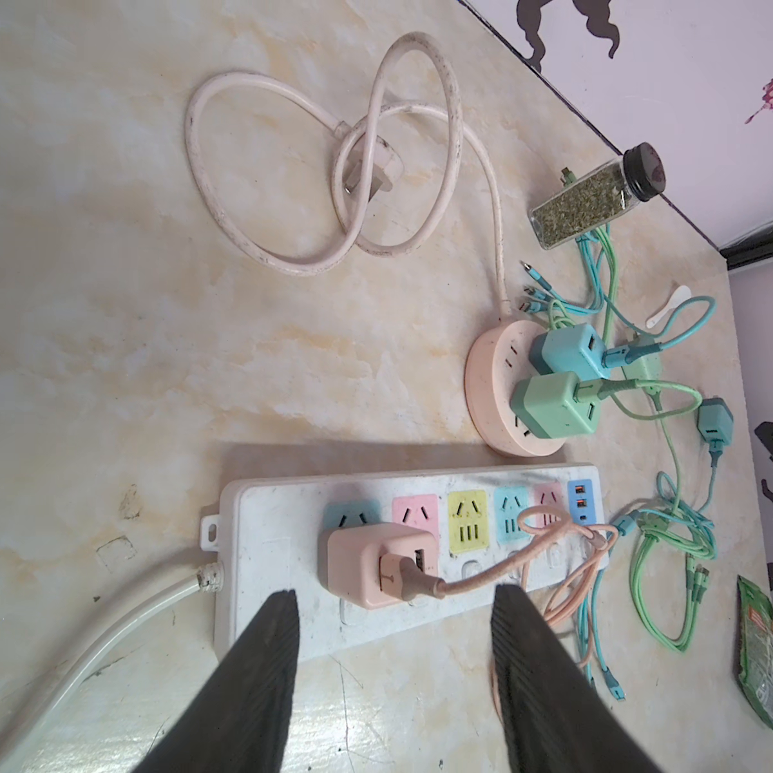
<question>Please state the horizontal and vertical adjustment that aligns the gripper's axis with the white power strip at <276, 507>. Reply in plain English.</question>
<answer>Aligning the claw with the white power strip at <276, 507> in the gripper frame takes 53 mm left and 59 mm down.</answer>
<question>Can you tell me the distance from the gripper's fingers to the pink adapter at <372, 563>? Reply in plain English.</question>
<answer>That's about 89 mm.</answer>
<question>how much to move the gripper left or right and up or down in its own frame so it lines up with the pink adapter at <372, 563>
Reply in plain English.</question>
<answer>The in-plane displacement from the gripper axis to the pink adapter at <372, 563> amounts to 7 mm left and 61 mm down.</answer>
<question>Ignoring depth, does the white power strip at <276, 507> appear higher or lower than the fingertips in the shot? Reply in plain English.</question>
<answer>In the shot, the white power strip at <276, 507> appears higher than the fingertips.</answer>
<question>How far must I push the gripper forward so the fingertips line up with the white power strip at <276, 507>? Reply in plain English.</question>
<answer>The white power strip at <276, 507> is 94 mm ahead.</answer>
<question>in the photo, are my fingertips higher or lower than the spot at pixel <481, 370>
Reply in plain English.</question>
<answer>The fingertips are lower in the photo.</answer>
